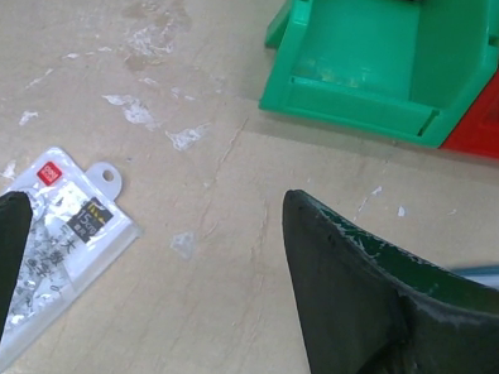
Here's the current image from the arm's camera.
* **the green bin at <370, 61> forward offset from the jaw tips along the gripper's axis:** 185 mm
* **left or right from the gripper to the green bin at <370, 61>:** Right
